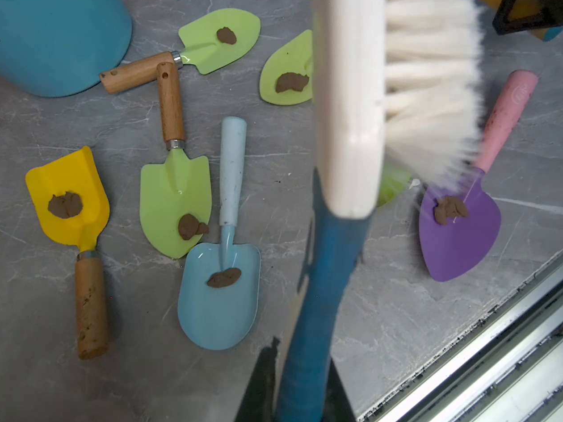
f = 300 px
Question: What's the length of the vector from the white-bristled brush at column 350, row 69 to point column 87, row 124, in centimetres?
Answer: 39.0 centimetres

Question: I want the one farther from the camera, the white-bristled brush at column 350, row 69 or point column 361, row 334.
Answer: point column 361, row 334

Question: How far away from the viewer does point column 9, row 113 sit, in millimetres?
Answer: 367 millimetres

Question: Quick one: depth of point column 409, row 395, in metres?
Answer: 0.255 metres

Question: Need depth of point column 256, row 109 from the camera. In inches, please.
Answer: 13.2 inches

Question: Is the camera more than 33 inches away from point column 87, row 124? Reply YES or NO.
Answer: NO

